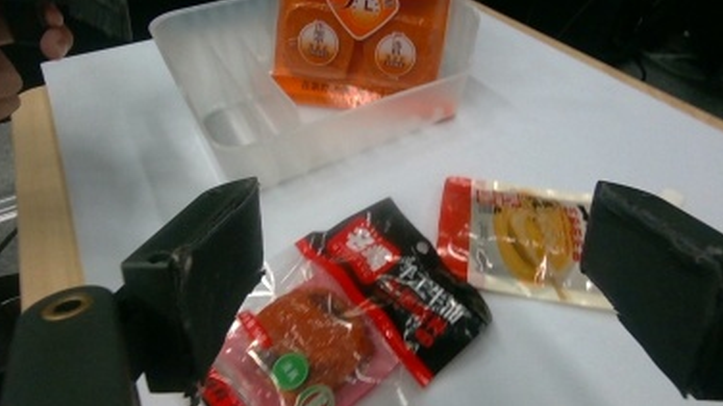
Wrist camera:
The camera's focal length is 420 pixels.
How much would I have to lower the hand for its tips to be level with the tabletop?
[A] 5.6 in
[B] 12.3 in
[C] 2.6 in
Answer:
A
